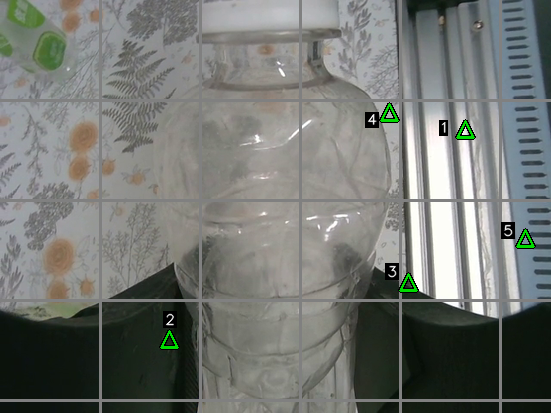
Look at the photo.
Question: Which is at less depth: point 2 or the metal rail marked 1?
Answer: Pretty sure it's point 2.

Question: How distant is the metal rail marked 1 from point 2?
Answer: I get 0.343m.

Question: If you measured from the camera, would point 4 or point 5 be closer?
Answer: Point 5 is nearer.

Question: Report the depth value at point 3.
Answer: Close to 0.310m.

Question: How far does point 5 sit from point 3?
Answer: Just about 0.110m.

